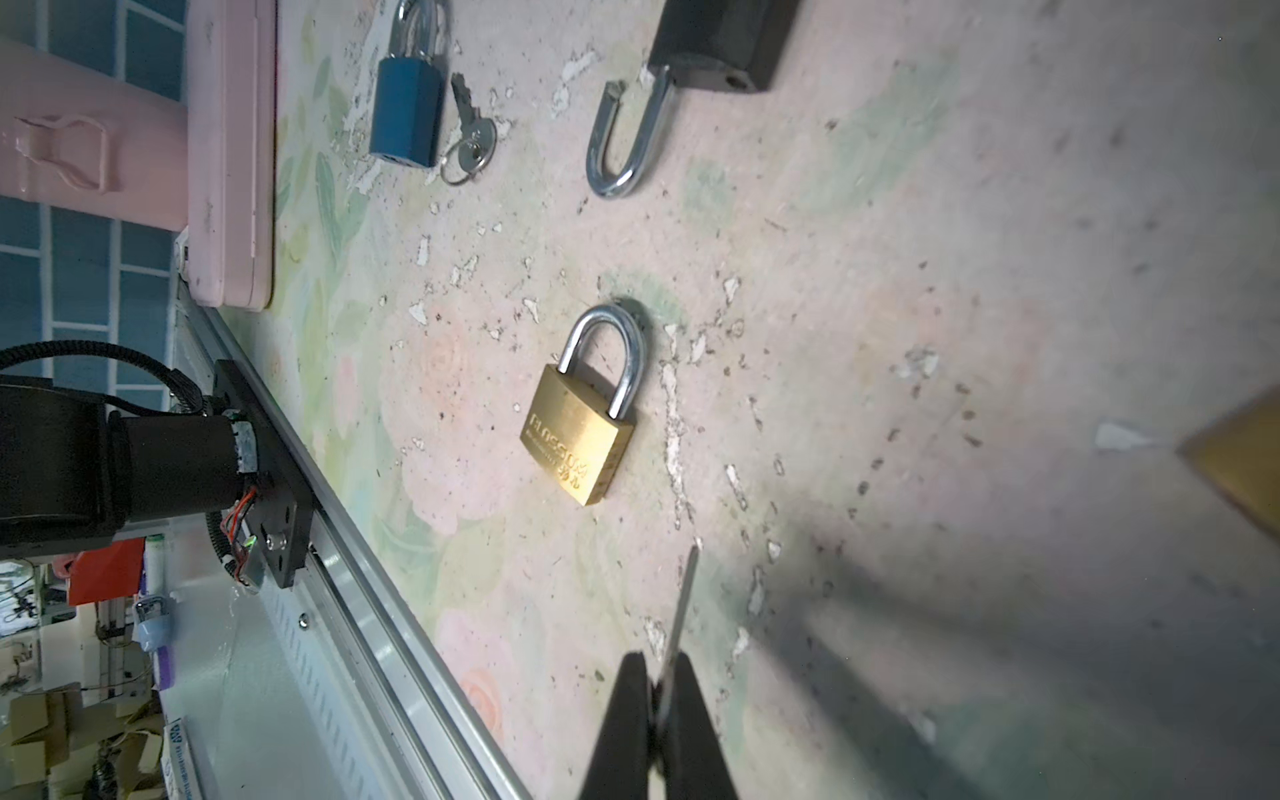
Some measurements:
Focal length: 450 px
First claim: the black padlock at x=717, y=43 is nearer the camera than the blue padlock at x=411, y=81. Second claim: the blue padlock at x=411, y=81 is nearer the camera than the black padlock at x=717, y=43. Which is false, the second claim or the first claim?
the second claim

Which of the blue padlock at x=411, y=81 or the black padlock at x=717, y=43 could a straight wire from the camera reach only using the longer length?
the blue padlock

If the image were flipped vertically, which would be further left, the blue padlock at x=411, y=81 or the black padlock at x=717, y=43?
the blue padlock

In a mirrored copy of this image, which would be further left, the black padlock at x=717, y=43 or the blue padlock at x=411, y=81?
the black padlock

